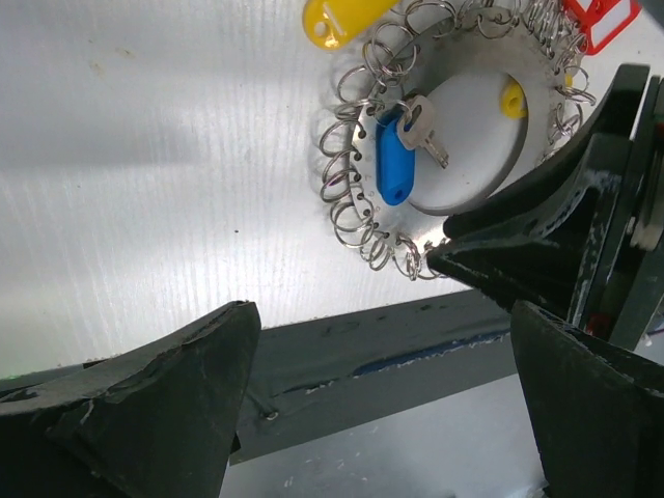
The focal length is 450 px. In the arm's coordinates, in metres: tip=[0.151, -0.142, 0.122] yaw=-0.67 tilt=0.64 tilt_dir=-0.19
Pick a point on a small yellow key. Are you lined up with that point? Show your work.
Small yellow key: at (336, 20)
Spot straight below the gripper: (270, 191)
Error right in the picture: about 0.035 m
Error up in the picture: about 0.075 m
Picture right, in the arm's axes = (cos(yaw), sin(yaw)) = (cos(-0.67), sin(-0.67)) = (0.784, -0.621)
Picture up, in the arm's axes = (-sin(yaw), cos(yaw)) = (0.621, 0.784)
Move = error right * picture right + error up * picture up = 0.035 * (0.784, -0.621) + 0.075 * (0.621, 0.784) = (0.074, 0.037) m
Target = tip + move = (0.151, -0.142) + (0.074, 0.037) = (0.225, -0.105) m
Distance to move = sqrt(0.074^2 + 0.037^2) = 0.083 m
Lined up (within 0.02 m)? 0.083 >= 0.02, so no
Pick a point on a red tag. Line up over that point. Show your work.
Red tag: at (605, 25)
Spot straight below the gripper: (270, 191)
Error right in the picture: about 0.207 m
Error up in the picture: about 0.062 m
Picture right, in the arm's axes = (cos(yaw), sin(yaw)) = (cos(-0.67), sin(-0.67)) = (0.784, -0.621)
Picture up, in the arm's axes = (-sin(yaw), cos(yaw)) = (0.621, 0.784)
Move = error right * picture right + error up * picture up = 0.207 * (0.784, -0.621) + 0.062 * (0.621, 0.784) = (0.201, -0.080) m
Target = tip + move = (0.151, -0.142) + (0.201, -0.080) = (0.352, -0.222) m
Distance to move = sqrt(0.201^2 + (-0.080)^2) = 0.216 m
Already lined up (within 0.02 m)? 0.216 >= 0.02, so no
